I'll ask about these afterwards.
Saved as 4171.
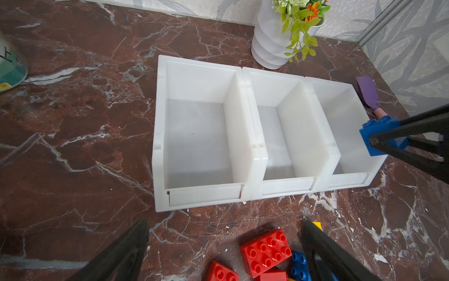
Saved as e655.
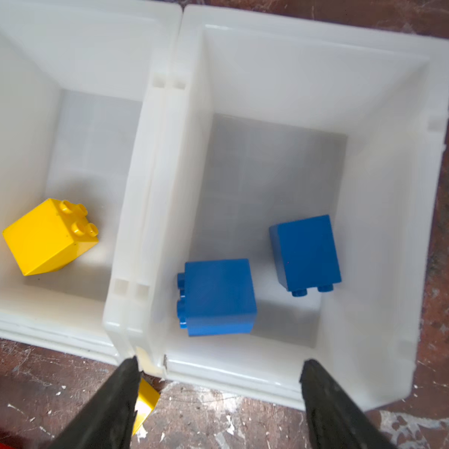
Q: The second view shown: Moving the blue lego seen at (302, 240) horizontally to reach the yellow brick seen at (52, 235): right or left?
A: left
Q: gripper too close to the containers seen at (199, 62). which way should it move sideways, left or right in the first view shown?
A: right
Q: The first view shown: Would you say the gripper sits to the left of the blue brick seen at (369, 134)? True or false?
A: true
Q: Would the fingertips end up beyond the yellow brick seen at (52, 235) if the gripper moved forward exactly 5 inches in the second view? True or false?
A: true
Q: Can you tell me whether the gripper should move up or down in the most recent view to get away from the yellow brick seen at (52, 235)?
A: down
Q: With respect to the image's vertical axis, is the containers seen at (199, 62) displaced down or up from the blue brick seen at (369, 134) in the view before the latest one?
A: up
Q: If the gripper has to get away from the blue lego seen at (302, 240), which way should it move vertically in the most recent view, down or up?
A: down
